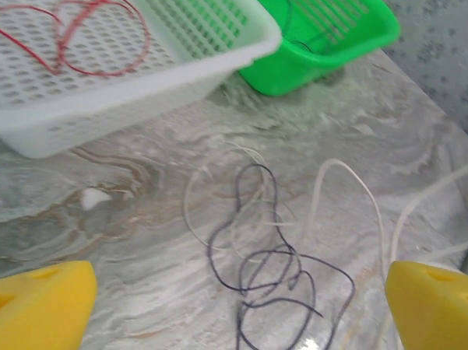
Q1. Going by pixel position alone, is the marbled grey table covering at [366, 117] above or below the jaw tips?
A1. above

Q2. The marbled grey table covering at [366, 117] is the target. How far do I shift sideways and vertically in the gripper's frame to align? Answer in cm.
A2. 18.8cm to the right / 6.0cm down

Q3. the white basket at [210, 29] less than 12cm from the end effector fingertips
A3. no

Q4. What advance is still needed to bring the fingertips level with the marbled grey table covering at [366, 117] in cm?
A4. around 37.1cm

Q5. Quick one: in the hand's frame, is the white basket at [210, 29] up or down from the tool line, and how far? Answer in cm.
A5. 6.2cm up

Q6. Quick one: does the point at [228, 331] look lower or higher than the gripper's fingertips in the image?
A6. lower

